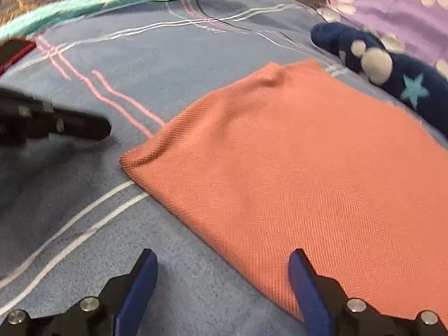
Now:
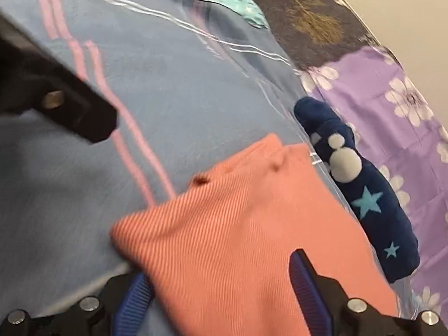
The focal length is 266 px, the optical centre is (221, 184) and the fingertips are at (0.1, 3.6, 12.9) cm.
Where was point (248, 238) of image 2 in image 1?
[236, 136]
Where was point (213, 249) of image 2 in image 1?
[196, 150]
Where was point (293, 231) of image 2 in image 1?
[303, 125]
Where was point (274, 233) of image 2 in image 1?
[273, 129]
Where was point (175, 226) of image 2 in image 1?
[163, 146]
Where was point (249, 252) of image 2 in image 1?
[242, 145]
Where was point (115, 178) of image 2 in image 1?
[124, 134]
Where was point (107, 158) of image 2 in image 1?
[117, 126]
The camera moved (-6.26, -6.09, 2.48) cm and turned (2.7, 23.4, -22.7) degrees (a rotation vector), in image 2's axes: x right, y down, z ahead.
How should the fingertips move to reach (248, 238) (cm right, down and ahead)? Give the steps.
Same point in image 1: (236, 136)
Lens distortion: small
With the camera's turn undone = (236, 136) rotated by (-2.7, -23.4, 22.7) degrees = (143, 134)
Shift in x = 143 - 248 = -105 px
Pixels from centre = 143 - 221 = -78 px
Depth = (focal length * move right - pixels from centre * move ahead) / shift = (266 * (-6.26) - (-78) * 2.48) / (-105) = (-1665.16 - (-193.44)) / (-105) = -1471.72 / (-105) = 14.0 cm
Right of the camera = (x - centre x) * depth / focal length = (248 - 221) * 14.0 / 266 = 1.4 cm
Down from the camera = (y - centre y) * depth / focal length = (238 - 184) * 14.0 / 266 = 2.8 cm
From the fingertips = (right, down, depth) - fingertips = (1.4, 2.8, 14.0) - (0.1, 3.6, 12.9) = (1.3, -0.8, 1.1) cm
If I closed now, would that point be between the fingertips? maybe
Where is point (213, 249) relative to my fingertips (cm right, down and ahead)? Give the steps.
Same point in image 1: (196, 150)
Lens distortion: small
With the camera's turn undone = (196, 150) rotated by (-2.7, -23.4, 22.7) degrees = (94, 128)
Shift in y = 128 - 249 = -121 px
Pixels from centre = 128 - 184 = -56 px
Depth = (focal length * move down - pixels from centre * move ahead) / shift = (266 * (-6.09) - (-56) * 2.48) / (-121) = (-1619.94 - (-138.88)) / (-121) = -1481.06 / (-121) = 12.2 cm
Right of the camera = (x - centre x) * depth / focal length = (213 - 221) * 12.2 / 266 = -0.4 cm
Down from the camera = (y - centre y) * depth / focal length = (249 - 184) * 12.2 / 266 = 3.0 cm
From the fingertips = (right, down, depth) - fingertips = (-0.4, 3.0, 12.2) - (0.1, 3.6, 12.9) = (-0.5, -0.6, -0.7) cm
If I closed now, would that point be between the fingertips? yes
